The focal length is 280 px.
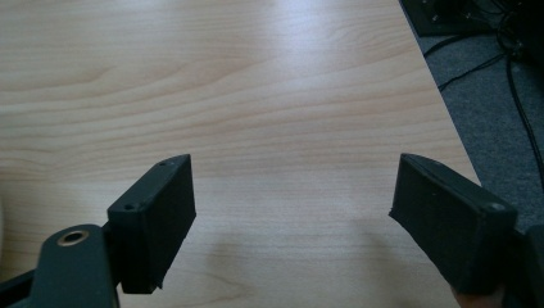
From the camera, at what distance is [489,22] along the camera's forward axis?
3.918ft

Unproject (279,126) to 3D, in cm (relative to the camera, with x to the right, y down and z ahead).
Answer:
(0.4, -1.5, 14.9)

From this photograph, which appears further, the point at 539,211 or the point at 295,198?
the point at 539,211

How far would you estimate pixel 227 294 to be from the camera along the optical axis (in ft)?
0.353

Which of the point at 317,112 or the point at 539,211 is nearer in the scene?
the point at 317,112

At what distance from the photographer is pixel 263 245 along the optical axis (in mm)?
116

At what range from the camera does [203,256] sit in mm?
116

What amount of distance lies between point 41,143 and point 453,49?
4.588ft

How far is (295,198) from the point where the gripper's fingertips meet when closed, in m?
0.020

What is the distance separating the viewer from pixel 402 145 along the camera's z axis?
138mm

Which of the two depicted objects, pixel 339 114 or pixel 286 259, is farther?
pixel 339 114

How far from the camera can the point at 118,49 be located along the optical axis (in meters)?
0.195

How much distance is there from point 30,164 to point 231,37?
0.140m

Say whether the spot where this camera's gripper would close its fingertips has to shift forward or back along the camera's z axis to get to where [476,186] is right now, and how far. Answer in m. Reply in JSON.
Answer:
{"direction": "back", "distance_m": 0.043}

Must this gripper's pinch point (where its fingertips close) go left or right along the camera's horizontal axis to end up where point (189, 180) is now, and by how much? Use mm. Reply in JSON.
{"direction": "left", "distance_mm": 36}

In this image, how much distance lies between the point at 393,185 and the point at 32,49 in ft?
0.847

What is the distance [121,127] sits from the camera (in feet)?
0.512

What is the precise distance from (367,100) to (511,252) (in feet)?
0.350

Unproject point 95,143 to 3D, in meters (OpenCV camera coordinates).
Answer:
(-0.096, -0.006, 0.151)

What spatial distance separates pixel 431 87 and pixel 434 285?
0.106 m

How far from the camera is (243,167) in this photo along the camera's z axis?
137 millimetres

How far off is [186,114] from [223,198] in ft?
0.189

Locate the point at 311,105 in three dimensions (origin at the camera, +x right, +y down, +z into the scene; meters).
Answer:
(0.022, -0.027, 0.155)

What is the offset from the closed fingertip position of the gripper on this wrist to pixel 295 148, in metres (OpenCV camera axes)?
(0.003, -0.009, 0.029)

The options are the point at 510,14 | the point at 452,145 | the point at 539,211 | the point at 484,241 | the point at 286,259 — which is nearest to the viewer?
the point at 484,241

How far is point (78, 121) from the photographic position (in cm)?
16.1

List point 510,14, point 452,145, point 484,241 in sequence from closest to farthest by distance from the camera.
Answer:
point 484,241 → point 452,145 → point 510,14
